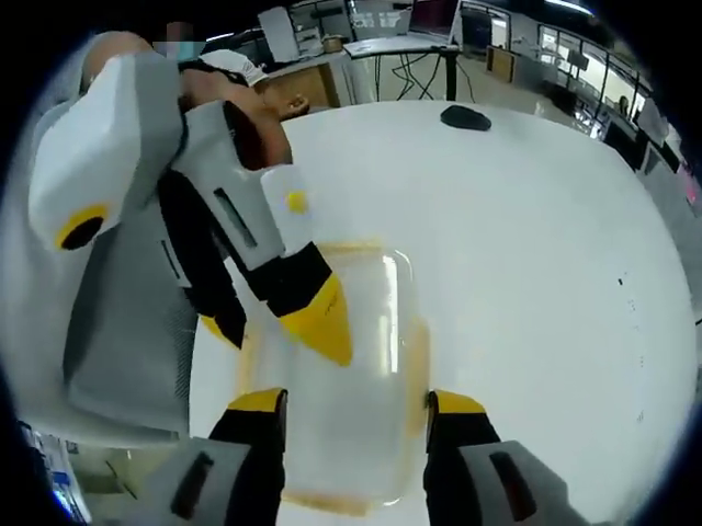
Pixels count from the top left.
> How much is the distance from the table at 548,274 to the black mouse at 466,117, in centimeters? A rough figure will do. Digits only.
33
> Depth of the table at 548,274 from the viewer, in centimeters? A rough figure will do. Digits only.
19
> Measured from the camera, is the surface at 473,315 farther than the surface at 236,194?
yes
